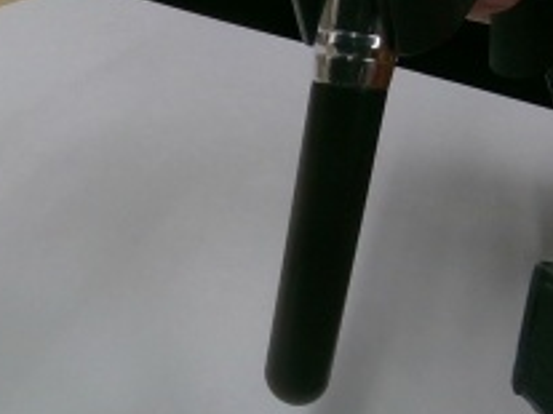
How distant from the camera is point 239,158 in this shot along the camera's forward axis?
35.7 centimetres

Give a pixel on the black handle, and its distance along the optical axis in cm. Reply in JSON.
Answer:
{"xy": [319, 241], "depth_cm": 13.1}

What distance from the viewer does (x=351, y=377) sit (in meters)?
0.234

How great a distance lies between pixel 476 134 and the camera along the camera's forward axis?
17.75 inches

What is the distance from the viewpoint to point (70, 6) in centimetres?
52.5

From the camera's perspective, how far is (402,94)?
48.5cm

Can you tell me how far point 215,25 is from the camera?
551 mm

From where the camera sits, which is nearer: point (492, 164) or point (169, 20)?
point (492, 164)

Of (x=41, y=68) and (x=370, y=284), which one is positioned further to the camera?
(x=41, y=68)

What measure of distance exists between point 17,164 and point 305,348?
9.18 inches

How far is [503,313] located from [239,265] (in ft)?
0.412

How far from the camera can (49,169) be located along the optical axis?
307mm

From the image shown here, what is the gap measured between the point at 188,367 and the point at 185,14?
42.4cm

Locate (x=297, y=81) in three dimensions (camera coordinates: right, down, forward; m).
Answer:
(0.015, -0.099, 0.475)

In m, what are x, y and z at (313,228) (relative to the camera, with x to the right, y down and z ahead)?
(0.008, 0.005, 0.131)

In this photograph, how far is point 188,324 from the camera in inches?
9.33

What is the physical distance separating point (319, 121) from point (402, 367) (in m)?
0.150

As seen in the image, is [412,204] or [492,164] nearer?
[412,204]
